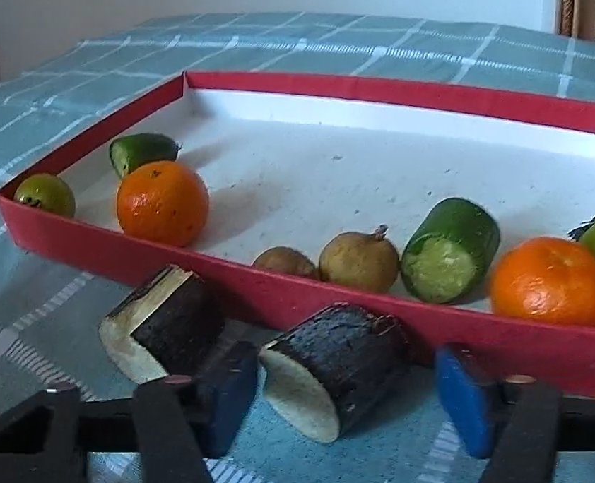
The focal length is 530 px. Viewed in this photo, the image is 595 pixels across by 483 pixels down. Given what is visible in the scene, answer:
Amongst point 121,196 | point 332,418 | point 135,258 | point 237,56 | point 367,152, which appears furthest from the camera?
point 237,56

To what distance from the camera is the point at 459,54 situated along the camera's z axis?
0.471 metres

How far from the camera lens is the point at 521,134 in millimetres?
292

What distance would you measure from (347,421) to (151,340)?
0.214 ft

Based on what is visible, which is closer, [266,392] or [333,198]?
[266,392]

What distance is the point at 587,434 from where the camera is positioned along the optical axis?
0.077m

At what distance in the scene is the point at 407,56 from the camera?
0.476 meters

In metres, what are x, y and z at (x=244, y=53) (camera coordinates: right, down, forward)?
(-0.058, -0.198, 0.533)

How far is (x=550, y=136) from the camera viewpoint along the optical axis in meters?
0.284

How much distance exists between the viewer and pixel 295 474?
0.147m

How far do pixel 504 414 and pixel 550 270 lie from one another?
0.293 feet

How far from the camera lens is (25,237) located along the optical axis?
252 mm

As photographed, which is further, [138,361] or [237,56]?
[237,56]

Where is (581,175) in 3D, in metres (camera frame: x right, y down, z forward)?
(0.157, -0.036, 0.262)

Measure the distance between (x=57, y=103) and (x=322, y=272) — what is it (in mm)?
398

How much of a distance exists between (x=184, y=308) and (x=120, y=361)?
33 millimetres

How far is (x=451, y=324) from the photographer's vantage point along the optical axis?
15.4 centimetres

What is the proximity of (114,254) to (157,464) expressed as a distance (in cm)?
16.0

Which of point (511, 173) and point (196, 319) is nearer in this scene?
point (196, 319)

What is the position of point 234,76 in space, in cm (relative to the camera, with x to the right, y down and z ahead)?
(-4.6, -11.7, 36.3)

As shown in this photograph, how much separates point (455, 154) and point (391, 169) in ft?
0.134

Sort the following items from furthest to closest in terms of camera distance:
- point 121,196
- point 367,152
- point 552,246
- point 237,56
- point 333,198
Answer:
point 237,56 > point 367,152 > point 333,198 > point 121,196 > point 552,246

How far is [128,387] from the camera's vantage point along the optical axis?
181 mm
